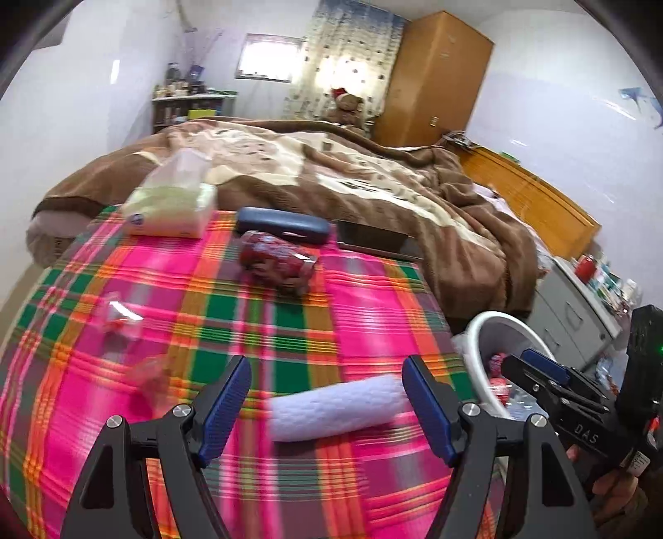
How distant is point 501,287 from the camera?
0.715 meters

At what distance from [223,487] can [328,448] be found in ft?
0.292

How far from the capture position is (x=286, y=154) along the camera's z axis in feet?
2.997

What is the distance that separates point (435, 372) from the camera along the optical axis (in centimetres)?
26.0

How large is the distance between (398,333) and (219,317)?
20.0cm

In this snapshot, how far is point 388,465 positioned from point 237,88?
275.7 cm

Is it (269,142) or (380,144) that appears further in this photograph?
(380,144)

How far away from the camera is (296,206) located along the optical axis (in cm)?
51.5

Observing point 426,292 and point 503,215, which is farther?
point 503,215

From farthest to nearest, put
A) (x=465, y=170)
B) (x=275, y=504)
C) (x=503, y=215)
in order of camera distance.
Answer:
(x=465, y=170)
(x=503, y=215)
(x=275, y=504)

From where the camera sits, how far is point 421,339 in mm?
291

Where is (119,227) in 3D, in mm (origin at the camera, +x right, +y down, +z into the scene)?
(-341, -105, 302)

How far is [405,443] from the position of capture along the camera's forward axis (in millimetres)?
192

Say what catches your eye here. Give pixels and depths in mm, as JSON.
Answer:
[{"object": "white quilted paper roll", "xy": [338, 412], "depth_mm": 175}, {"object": "pink-and-green plaid cloth", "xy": [165, 290], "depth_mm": 248}]

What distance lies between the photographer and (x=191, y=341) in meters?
0.216

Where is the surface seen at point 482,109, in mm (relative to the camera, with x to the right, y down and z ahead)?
(1219, -1455, 1370)

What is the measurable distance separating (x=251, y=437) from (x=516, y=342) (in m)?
0.457

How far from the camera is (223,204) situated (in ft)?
1.627
